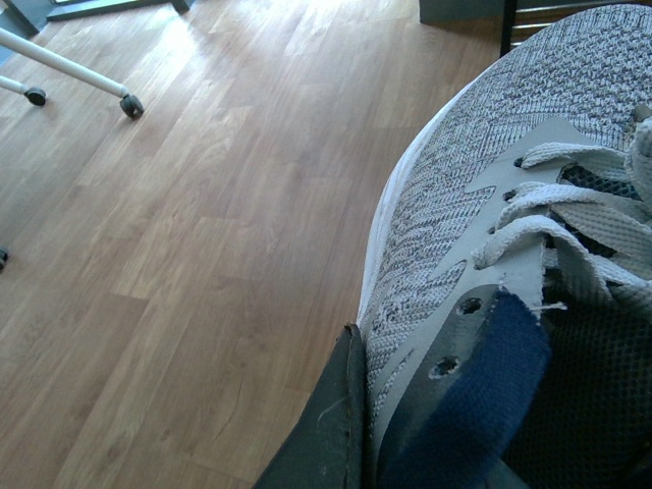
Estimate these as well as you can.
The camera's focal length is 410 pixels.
does the spot at pixel (619, 294) sit closer to the lens than the floor at pixel (205, 256) does
(Use "null" if it's out of view.)
Answer: yes
Where in the image can you see the held sneaker? (Use "null" if it's out of view.)
Answer: (458, 204)
